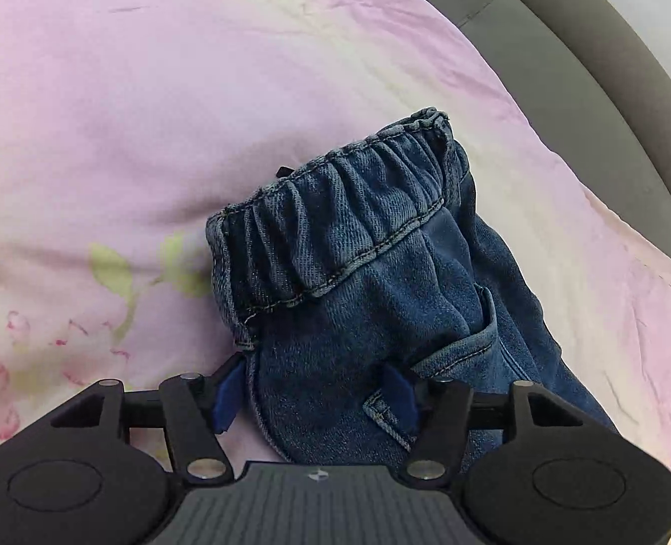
Question: Order the spot at pixel (260, 148) and the spot at pixel (69, 319) by distance to the camera: which is closest?
Answer: The spot at pixel (69, 319)

Question: How much distance separates the camera from the spot at pixel (172, 300)?
Answer: 0.146 m

Question: The spot at pixel (172, 300) to the spot at pixel (285, 249), how far?
Answer: 0.056 m

Question: If I'm looking through this camera, how far away is the spot at pixel (35, 231)?
Answer: 0.115 m

Question: What distance separates the spot at pixel (69, 319) from the spot at pixel (35, 231)?
Answer: 0.042 m

Question: Estimate the camera's range to the spot at pixel (285, 249).
Answer: 0.135 m

